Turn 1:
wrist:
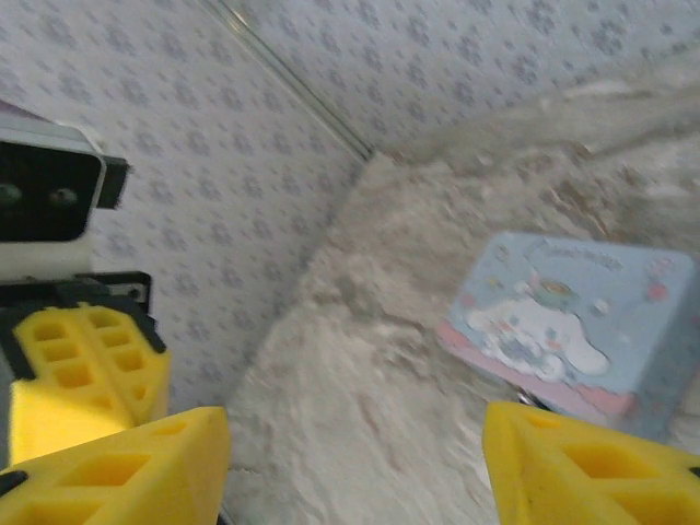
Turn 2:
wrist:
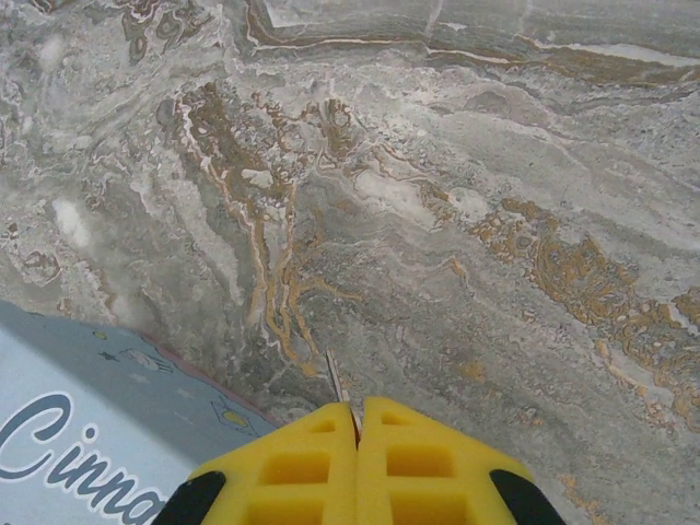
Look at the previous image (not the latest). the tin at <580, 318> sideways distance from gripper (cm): 16.7 to the right
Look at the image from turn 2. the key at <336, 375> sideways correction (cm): 0.7 to the left
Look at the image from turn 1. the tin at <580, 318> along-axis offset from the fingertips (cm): 19.3
